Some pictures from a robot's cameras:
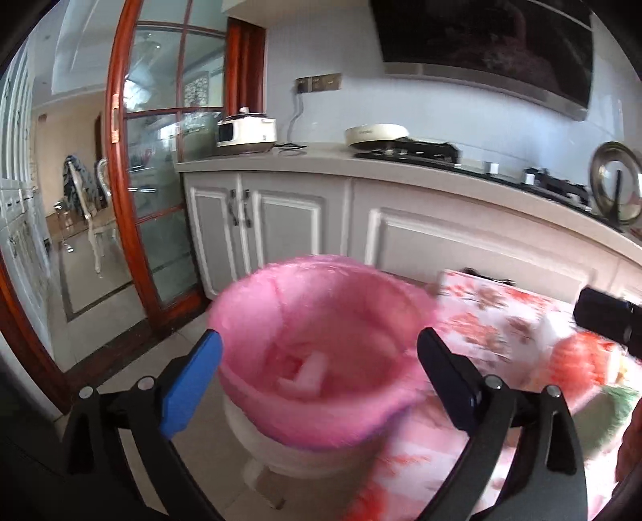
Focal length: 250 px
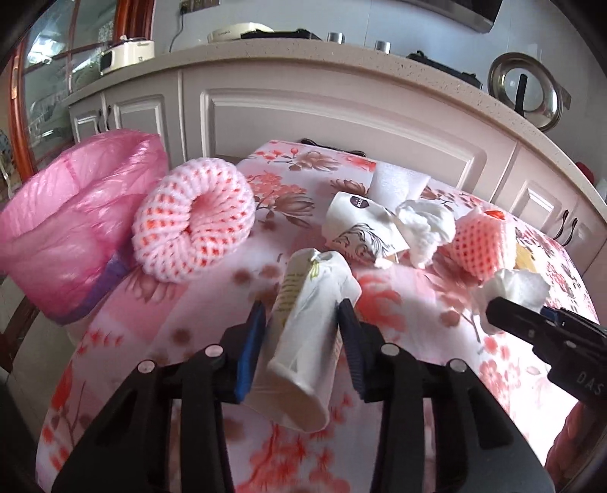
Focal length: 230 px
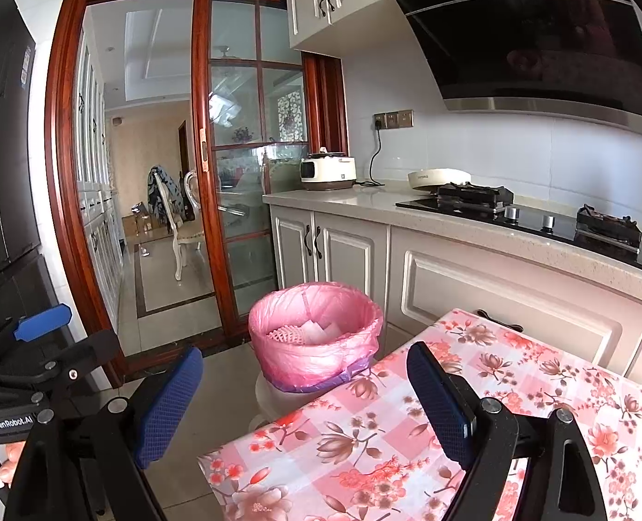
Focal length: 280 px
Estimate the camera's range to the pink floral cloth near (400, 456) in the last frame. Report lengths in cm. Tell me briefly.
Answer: About 29 centimeters.
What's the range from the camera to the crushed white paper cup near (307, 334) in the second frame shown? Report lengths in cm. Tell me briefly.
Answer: The depth is 9 centimeters.
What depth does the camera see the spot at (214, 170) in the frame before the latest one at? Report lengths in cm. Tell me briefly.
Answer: 14 centimeters or so.
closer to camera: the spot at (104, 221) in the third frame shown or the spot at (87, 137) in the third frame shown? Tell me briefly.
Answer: It looks like the spot at (87, 137) in the third frame shown is nearer.
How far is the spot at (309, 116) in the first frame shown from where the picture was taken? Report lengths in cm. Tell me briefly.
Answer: It's roughly 111 centimeters from the lens.
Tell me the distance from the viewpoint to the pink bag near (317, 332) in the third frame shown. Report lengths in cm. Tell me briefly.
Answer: I'd estimate 56 centimeters.
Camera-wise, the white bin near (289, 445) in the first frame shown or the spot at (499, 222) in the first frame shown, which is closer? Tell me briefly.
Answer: Should be the white bin near (289, 445) in the first frame shown.
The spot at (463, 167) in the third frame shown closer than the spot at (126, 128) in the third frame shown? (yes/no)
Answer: Yes.
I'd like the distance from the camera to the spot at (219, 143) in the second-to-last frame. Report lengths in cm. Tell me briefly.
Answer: Looks like 48 centimeters.
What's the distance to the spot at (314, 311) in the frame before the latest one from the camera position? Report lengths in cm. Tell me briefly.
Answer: 10 centimeters from the camera.
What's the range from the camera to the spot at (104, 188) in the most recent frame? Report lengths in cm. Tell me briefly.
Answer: Roughly 230 centimeters from the viewpoint.
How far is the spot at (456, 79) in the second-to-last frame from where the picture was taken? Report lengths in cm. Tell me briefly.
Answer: The camera is 24 centimeters from the spot at (456, 79) in the second-to-last frame.
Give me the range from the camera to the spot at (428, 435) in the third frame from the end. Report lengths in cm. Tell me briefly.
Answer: I'd say 19 centimeters.
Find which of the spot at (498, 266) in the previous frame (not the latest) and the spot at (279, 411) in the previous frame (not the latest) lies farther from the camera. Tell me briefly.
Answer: The spot at (498, 266) in the previous frame (not the latest), by depth.
